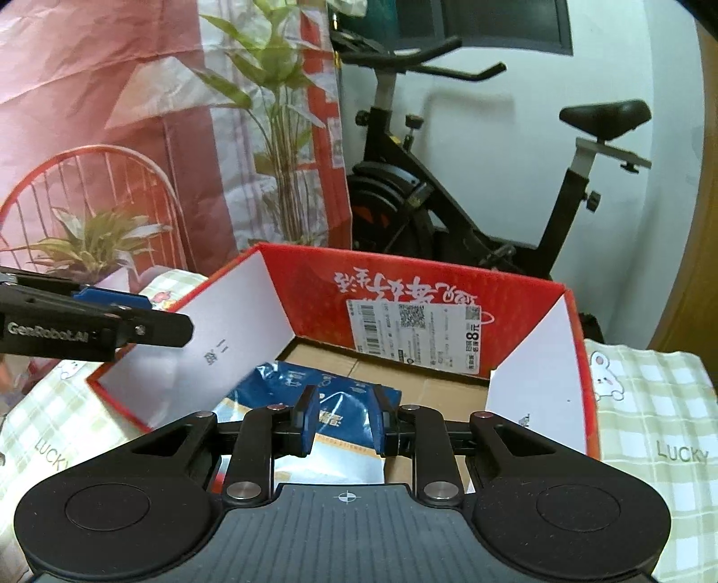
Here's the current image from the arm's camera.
### Say how much deeper the leafy plant at (278, 134) sits than the red box at (448, 278).
Options: 120 millimeters | 445 millimeters | 287 millimeters | 185 millimeters
445 millimeters

### Okay, point (348, 345) versus point (238, 242): which one's closer to the camera?
Options: point (238, 242) | point (348, 345)
point (348, 345)

### Does point (109, 426) sit beyond the 500 millimeters mark from the camera?
Options: No | Yes
No

### Which is closer to where the photo was taken from, point (317, 214) or point (282, 438)?
Options: point (282, 438) | point (317, 214)
point (282, 438)

### Distance, the red box at (448, 278) to the leafy plant at (278, 134)?
Options: 382 millimeters | 649 millimeters
649 millimeters

### Is point (432, 301) further back in the scene than point (257, 170)?
Options: No | Yes
No

